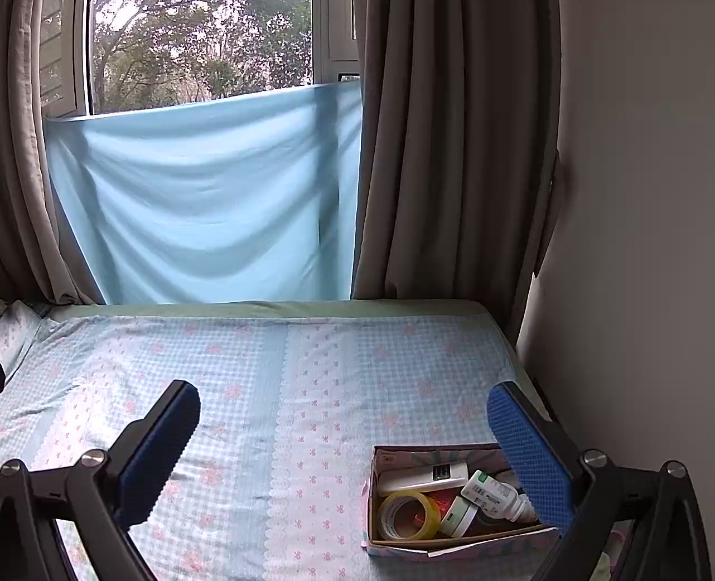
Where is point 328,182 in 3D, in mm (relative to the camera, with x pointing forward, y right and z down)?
(1082, -92, -355)

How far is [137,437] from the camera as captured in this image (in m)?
0.074

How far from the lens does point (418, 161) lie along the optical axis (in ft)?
2.795

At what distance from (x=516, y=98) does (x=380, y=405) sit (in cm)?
88.0

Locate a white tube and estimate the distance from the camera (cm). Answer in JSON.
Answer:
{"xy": [423, 477], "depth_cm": 52.3}

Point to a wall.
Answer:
(664, 241)

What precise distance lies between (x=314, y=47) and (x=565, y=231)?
0.928 m

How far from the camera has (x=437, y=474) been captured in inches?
20.46

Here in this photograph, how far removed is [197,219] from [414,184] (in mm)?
747

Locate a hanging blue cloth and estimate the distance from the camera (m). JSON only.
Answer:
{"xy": [206, 195], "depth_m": 1.056}

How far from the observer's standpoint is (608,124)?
594 millimetres

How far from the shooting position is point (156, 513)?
0.461 m

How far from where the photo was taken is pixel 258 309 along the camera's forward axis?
998 mm

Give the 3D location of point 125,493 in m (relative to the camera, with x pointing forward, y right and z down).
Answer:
(0.058, -0.056, 0.050)

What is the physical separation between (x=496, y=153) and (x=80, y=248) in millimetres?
1523

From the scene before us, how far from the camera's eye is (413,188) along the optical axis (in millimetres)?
891

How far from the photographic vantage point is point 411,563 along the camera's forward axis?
0.429 meters

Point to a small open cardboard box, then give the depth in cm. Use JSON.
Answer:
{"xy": [397, 543], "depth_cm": 39.0}

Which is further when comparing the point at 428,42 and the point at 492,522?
the point at 428,42

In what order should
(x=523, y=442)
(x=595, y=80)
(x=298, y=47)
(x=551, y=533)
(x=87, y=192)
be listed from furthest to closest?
(x=87, y=192), (x=298, y=47), (x=595, y=80), (x=551, y=533), (x=523, y=442)

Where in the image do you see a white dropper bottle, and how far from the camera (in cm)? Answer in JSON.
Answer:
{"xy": [494, 495], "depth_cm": 43.9}

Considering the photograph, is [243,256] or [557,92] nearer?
[557,92]
